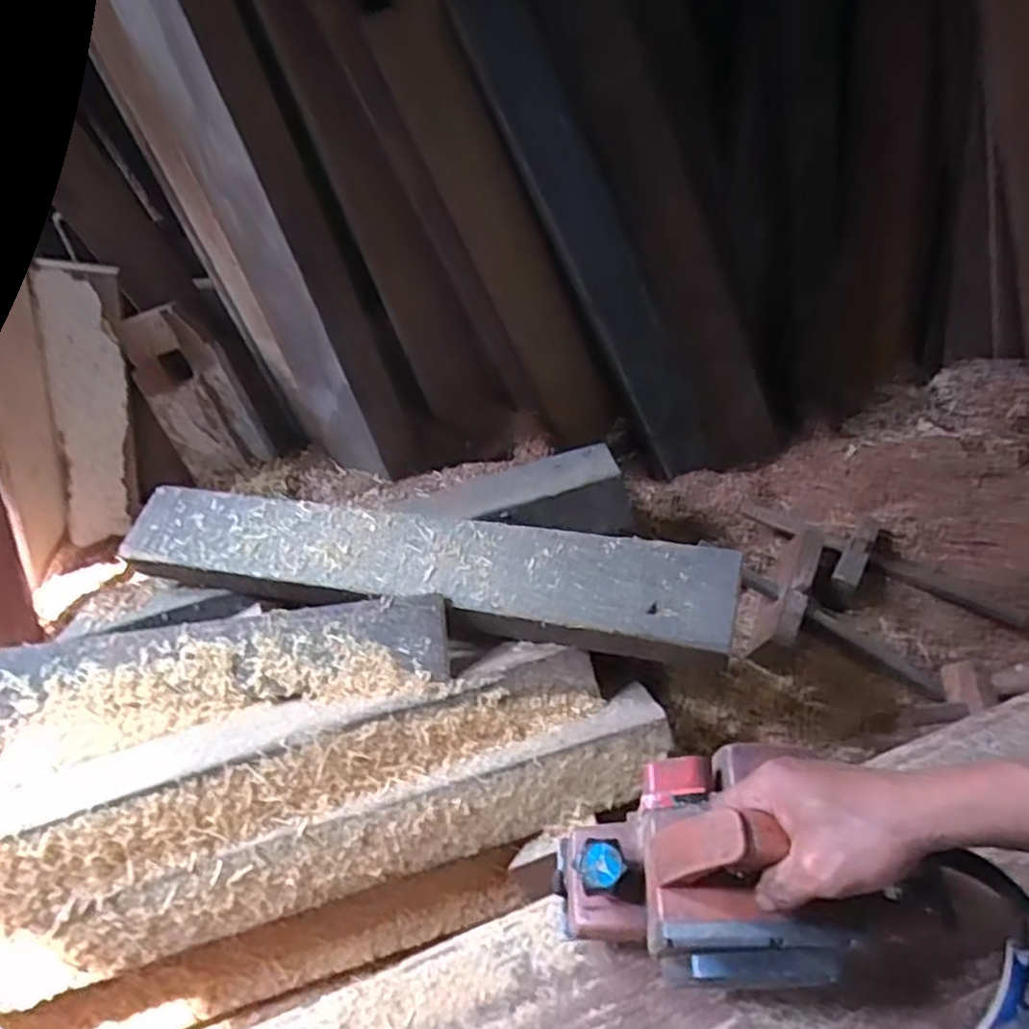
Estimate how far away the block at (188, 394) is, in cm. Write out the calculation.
Endpoints: (146, 310), (240, 473)
Physical size ~ 27.9 cm
Size in pixels = sqrt((240 - 146)**2 + (473 - 310)**2) = 188 px
Focal length ~ 730 px
Distance from the camera = focal length * physical size / size in pixels = 730 * 27.9 / 188 = 108.3 cm
